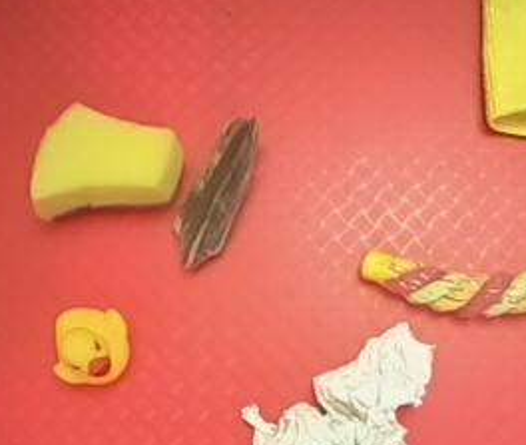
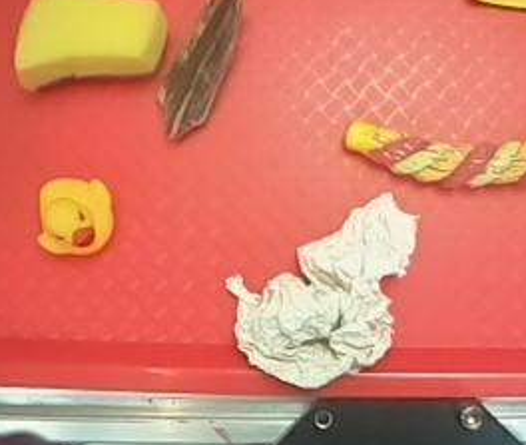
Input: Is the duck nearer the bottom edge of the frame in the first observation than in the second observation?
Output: yes
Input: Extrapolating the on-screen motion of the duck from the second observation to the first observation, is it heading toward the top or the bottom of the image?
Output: the bottom
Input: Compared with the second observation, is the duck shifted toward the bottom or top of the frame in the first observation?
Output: bottom
